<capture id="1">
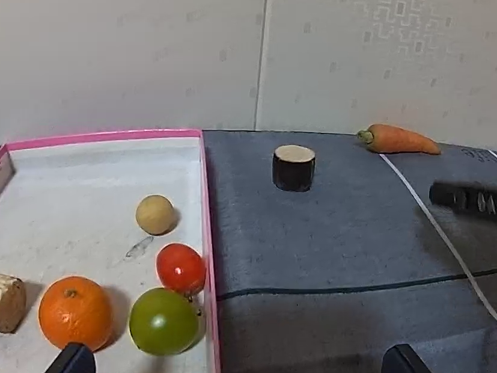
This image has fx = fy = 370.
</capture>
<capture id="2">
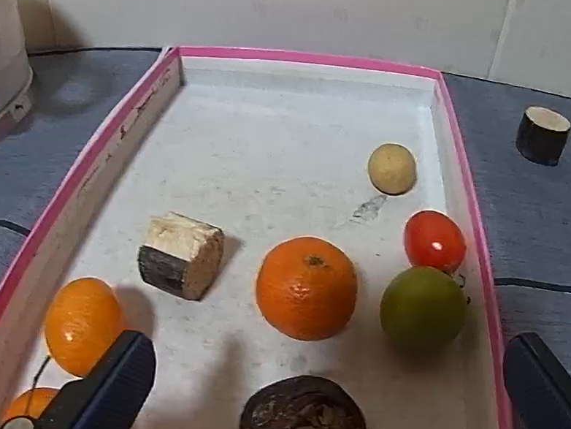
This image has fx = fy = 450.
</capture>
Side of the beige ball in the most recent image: right.
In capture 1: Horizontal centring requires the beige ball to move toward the right.
